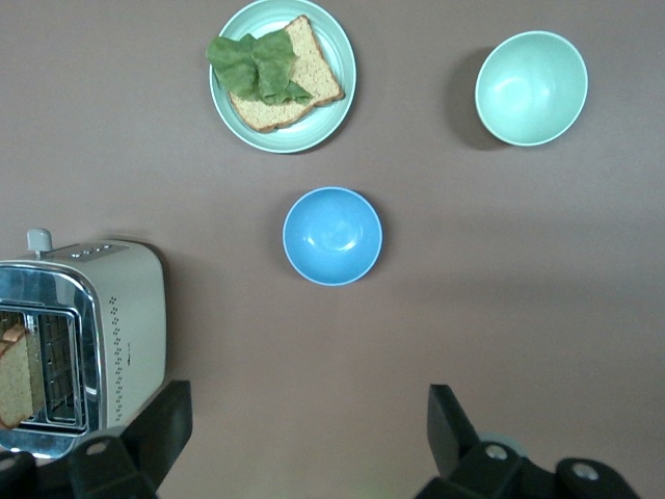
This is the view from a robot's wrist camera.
1. Mirror this picture across its vertical midline: is the paler mint bowl seen at 530,87 now right or left of centre?
1: left
2: right
1
2. Of two statements, 'the paler mint bowl seen at 530,87 is left of the centre' and 'the paler mint bowl seen at 530,87 is right of the centre', which is false, the first or the second?
1: the second
2: the first
2
